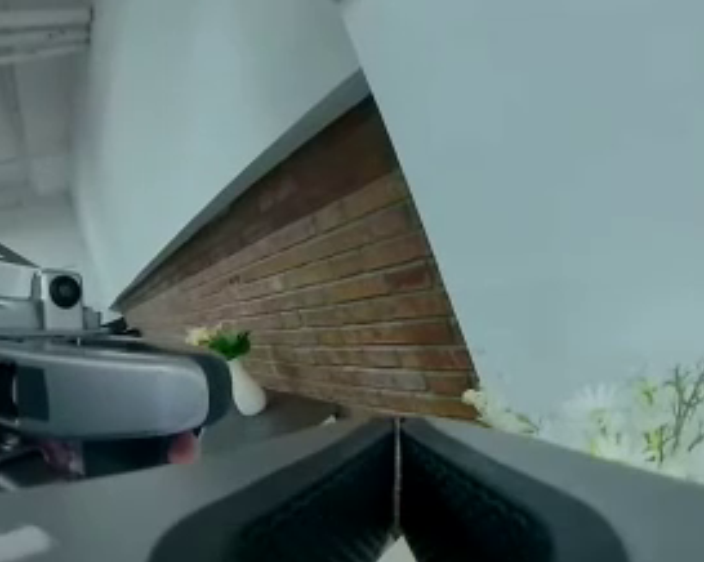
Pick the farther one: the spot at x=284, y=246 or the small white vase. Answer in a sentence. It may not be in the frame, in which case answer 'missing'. When the spot at x=284, y=246 and the small white vase are compared by camera distance, the farther is the small white vase.
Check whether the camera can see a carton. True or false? false
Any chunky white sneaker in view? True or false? false
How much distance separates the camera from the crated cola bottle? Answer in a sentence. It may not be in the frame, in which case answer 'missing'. missing
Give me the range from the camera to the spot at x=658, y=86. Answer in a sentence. In camera coordinates, the spot at x=658, y=86 has a depth of 8.0 in.
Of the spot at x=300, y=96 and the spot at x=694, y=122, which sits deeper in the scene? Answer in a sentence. Between the spot at x=300, y=96 and the spot at x=694, y=122, the greater distance from the camera belongs to the spot at x=300, y=96.
